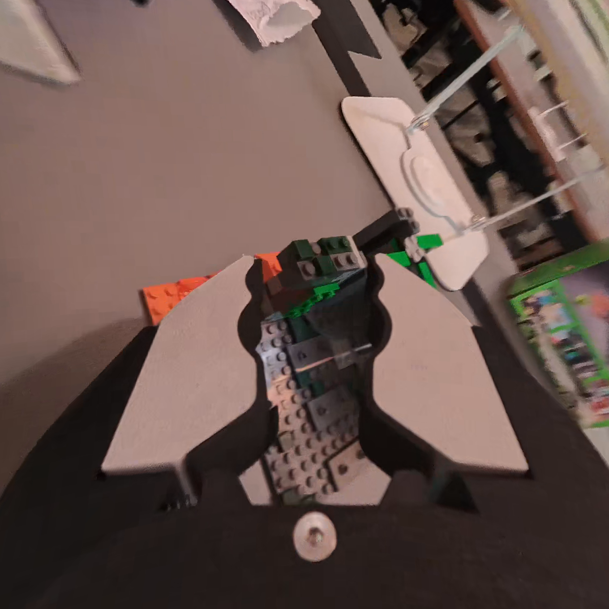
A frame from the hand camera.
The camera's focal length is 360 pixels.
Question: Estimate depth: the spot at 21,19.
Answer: 6.7 cm

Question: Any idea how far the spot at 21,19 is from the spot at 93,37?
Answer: 17.6 cm

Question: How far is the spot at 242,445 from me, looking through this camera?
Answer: 7.3 cm

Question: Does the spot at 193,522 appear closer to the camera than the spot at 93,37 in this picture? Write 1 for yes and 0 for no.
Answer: 1

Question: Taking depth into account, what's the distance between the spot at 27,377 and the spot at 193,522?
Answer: 11.9 cm

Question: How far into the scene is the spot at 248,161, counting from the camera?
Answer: 24.2 cm

